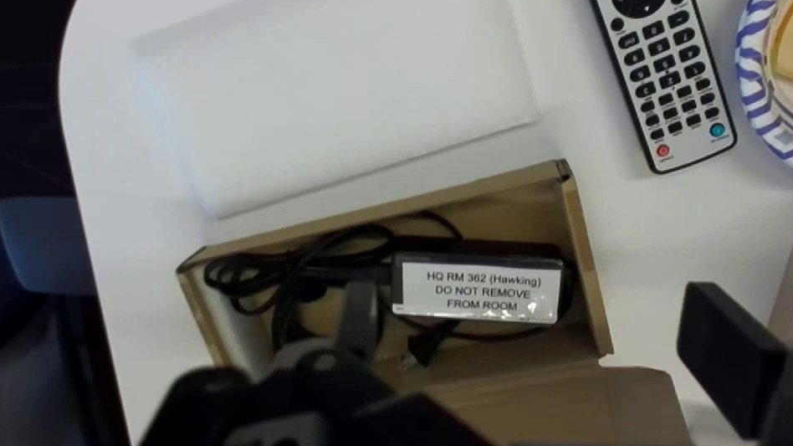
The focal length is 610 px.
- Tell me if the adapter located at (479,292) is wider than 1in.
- Yep
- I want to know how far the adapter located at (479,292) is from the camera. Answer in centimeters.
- 38.4cm
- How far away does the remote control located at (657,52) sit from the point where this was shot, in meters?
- 0.340m
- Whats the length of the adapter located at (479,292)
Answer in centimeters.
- 10.8cm
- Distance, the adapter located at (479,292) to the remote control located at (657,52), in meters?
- 0.172m
